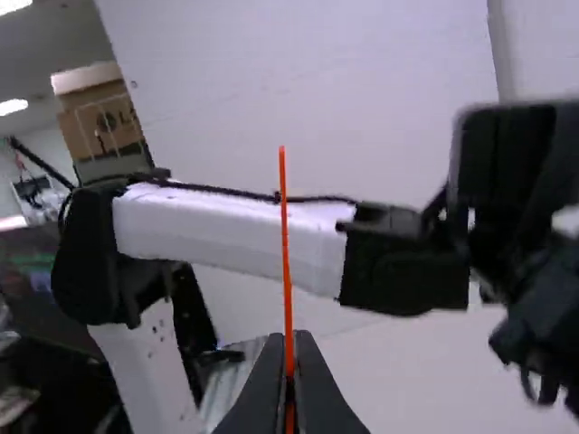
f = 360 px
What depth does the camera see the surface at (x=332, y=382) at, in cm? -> 6.6 centimeters.
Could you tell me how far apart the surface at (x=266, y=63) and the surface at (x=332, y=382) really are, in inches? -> 30.3 inches.
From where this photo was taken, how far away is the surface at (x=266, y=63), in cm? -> 74.2 centimeters.
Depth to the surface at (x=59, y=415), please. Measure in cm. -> 149.0 centimeters.
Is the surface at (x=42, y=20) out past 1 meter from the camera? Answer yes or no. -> Yes.
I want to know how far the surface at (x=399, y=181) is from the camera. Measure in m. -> 0.798 meters.
